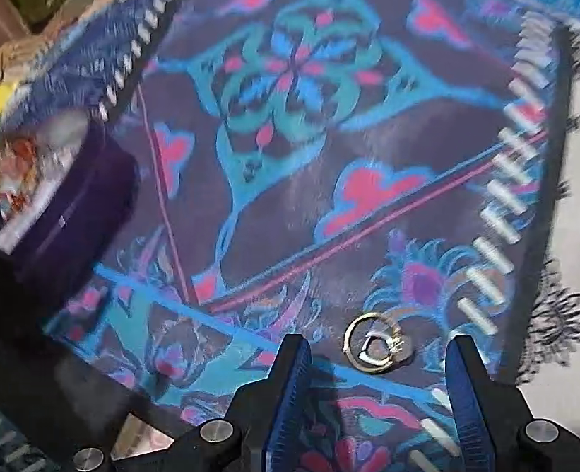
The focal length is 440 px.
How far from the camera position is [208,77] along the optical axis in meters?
0.187

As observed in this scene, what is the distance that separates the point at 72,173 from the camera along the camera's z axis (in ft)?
0.493

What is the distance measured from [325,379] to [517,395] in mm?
60

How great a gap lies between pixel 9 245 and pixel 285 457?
0.128 meters

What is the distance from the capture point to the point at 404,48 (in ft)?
0.520

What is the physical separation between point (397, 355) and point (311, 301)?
1.28 inches

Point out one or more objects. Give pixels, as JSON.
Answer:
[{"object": "small gold ring", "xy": [376, 344]}]

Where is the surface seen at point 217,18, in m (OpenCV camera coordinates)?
(-0.040, -0.109, 0.201)

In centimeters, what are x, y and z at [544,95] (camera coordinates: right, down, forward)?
(8.9, -5.2, 13.2)

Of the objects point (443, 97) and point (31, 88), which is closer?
point (443, 97)

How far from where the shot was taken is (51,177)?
156 millimetres

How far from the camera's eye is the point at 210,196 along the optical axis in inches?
6.51

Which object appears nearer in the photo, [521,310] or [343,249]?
[521,310]

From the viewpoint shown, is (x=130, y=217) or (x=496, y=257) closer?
(x=496, y=257)

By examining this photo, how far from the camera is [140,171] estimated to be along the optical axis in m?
0.186

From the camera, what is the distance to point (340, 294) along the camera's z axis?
0.138 metres

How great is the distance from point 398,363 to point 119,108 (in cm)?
18.3

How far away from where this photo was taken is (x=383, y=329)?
130mm
